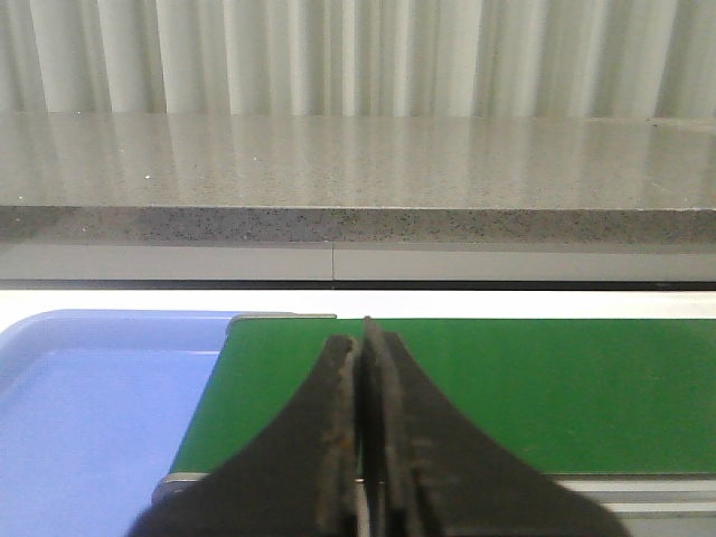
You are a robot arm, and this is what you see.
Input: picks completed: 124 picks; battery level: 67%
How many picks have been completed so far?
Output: 124 picks have been completed.
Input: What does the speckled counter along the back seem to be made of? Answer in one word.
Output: Stone
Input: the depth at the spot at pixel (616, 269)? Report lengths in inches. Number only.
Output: 23.3
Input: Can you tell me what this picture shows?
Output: A dark, blurry gripper points toward a flat green surface with a blue item to its left, in front of a speckled ledge and a pale pleated backdrop.
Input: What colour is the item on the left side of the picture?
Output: Light purplish blue
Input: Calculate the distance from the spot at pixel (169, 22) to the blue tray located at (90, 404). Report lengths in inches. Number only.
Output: 30.8
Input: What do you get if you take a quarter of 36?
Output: It's nine
